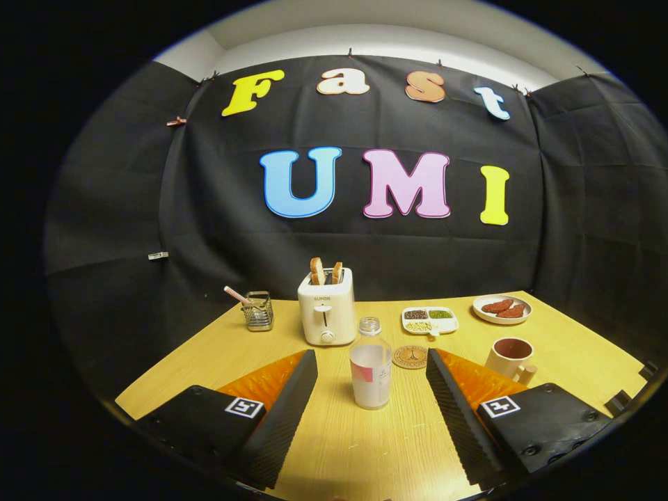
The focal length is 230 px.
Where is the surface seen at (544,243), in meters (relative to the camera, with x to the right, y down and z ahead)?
(1.087, -0.057, 0.817)

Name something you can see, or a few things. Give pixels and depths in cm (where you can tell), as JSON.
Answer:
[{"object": "pale toaster", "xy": [324, 308], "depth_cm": 46.1}, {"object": "bottle", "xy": [371, 365], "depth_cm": 25.1}, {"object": "cup", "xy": [511, 358]}, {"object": "table", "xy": [552, 348], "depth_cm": 29.7}, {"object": "small wire basket", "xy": [258, 311]}, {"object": "round coaster", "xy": [410, 356], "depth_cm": 41.7}]

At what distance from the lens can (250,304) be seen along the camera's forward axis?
0.56 metres

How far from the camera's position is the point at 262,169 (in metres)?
0.81

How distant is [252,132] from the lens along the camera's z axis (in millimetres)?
799

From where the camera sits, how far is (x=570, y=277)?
2.152 ft

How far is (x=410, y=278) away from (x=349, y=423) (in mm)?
688

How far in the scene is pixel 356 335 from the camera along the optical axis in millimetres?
527

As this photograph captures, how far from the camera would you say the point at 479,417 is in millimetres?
51

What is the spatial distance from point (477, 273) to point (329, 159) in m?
0.83

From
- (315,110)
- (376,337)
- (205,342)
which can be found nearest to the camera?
(376,337)

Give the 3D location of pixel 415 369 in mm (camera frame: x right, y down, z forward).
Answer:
(149, 271, 370)

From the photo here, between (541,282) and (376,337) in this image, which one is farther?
(541,282)

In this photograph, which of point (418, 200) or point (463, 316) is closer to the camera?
point (463, 316)

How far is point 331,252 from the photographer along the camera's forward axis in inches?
33.12

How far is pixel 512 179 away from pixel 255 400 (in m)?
1.24

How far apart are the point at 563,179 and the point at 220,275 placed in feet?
5.64

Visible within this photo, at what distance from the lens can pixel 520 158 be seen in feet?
2.57
